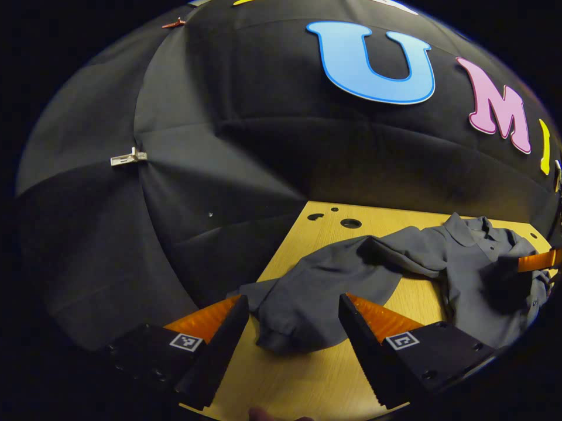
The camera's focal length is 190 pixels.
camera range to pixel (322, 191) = 21.4 inches
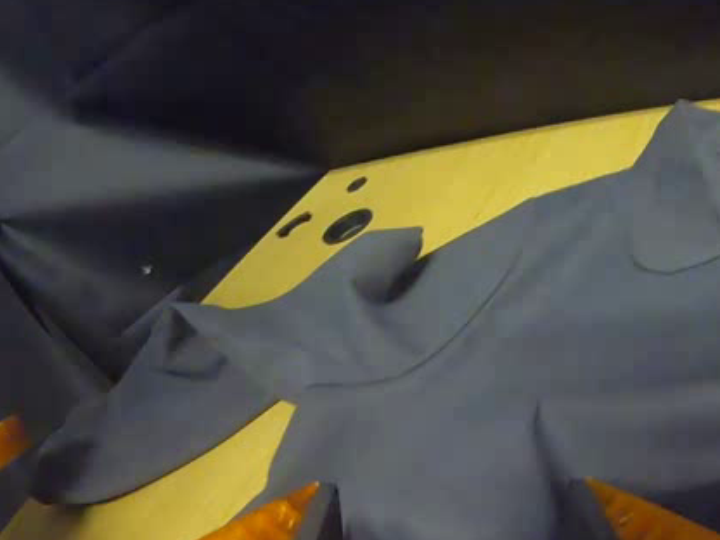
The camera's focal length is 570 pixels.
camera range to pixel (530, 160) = 16.6 inches
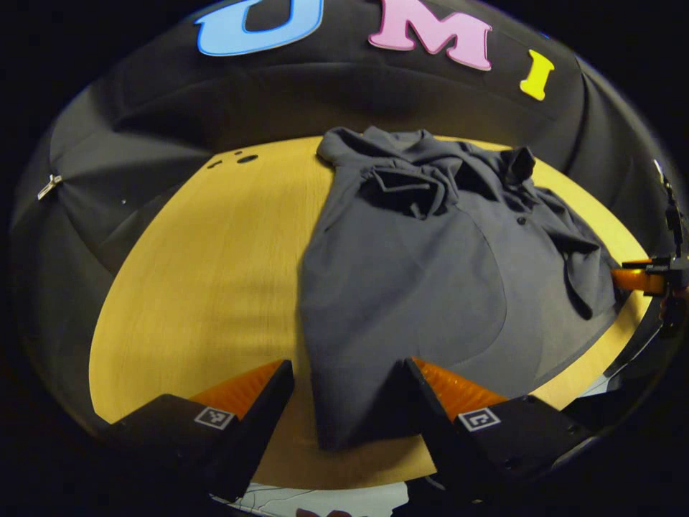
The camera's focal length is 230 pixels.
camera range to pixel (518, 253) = 8.4 inches
